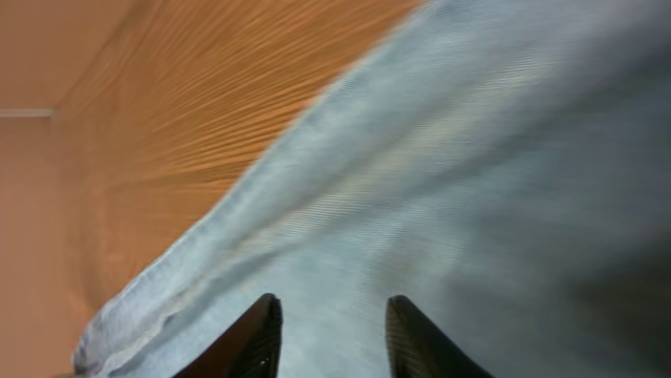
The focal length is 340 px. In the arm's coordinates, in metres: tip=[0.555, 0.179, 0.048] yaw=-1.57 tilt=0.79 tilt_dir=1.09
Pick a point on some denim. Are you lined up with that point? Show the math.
Denim: pixel (459, 188)
Where the gripper would land, going straight down: (421, 267)
Error right in the picture ≈ 0.014 m
Error up in the picture ≈ 0.032 m
Picture right, in the arm's axes = (cos(yaw), sin(yaw)) = (cos(-1.57), sin(-1.57)) = (0.001, -1.000)
Picture up, in the arm's axes = (-sin(yaw), cos(yaw)) = (1.000, 0.001)
Move = error right · picture right + error up · picture up = 0.014 · (0.001, -1.000) + 0.032 · (1.000, 0.001) = (0.032, -0.014) m
Target = tip + move = (0.555, 0.179) + (0.032, -0.014) = (0.587, 0.165) m
Distance to move = √(0.032² + (-0.014)²) = 0.035 m
Lined up (within 0.02 m)? 0.035 ≥ 0.02, so no
